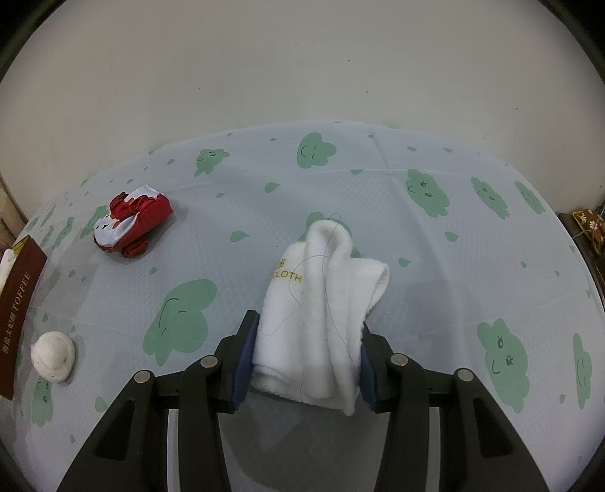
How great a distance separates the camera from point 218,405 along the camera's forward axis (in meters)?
0.062

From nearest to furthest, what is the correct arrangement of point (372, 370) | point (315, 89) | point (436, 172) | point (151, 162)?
point (372, 370), point (436, 172), point (315, 89), point (151, 162)

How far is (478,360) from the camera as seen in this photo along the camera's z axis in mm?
87

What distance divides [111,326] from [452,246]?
24.3cm

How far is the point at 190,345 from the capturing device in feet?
0.348

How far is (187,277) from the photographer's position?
0.134 m

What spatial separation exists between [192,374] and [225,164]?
20.6cm

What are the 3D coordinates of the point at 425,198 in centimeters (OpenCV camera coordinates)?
(10.2, -4.7, 17.0)

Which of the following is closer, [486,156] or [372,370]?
[372,370]

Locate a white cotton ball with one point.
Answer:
(53, 356)

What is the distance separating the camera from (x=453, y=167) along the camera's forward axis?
20.3 cm

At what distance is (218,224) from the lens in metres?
0.163

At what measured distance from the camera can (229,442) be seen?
0.077m

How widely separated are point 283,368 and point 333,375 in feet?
0.069

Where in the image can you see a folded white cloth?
(321,310)

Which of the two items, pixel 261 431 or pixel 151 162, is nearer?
pixel 261 431

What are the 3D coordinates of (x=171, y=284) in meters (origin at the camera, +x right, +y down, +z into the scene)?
(-0.085, 0.019, 0.132)

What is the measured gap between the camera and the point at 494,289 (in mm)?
112

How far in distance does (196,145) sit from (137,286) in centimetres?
20.4
